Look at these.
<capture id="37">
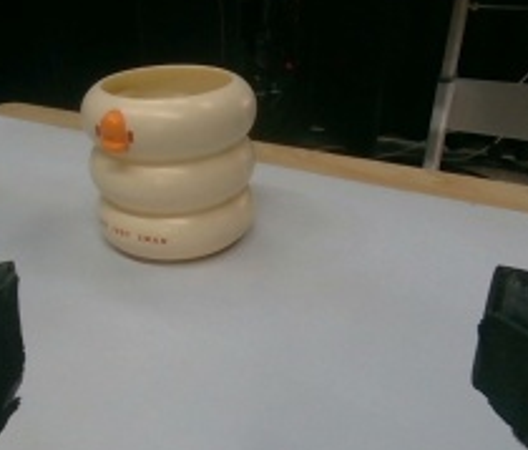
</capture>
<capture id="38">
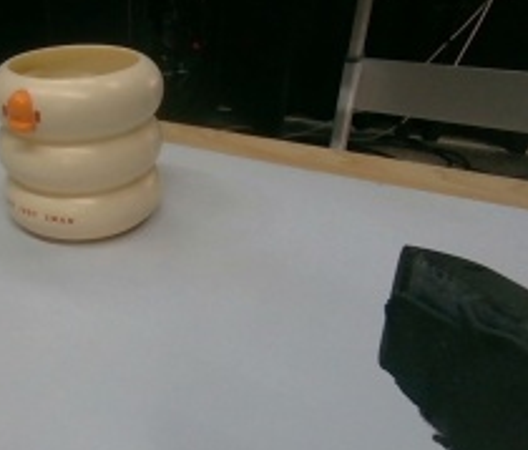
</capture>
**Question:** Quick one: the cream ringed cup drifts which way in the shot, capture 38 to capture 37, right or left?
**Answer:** Right.

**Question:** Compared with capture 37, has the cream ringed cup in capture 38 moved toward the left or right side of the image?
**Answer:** Left.

